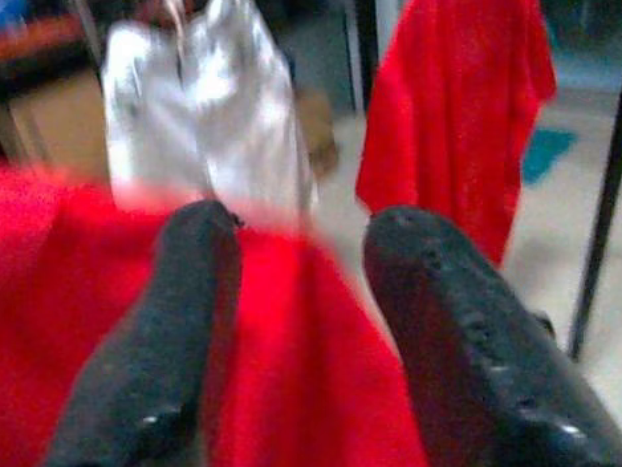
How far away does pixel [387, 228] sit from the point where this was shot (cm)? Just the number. 9.5
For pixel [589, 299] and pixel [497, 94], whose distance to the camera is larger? pixel [589, 299]
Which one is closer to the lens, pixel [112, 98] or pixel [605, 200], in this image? pixel [112, 98]
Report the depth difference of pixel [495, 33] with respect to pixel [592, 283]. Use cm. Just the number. -17.3
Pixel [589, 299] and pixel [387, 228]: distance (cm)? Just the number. 86.7
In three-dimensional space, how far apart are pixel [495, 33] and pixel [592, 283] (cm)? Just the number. 41.4
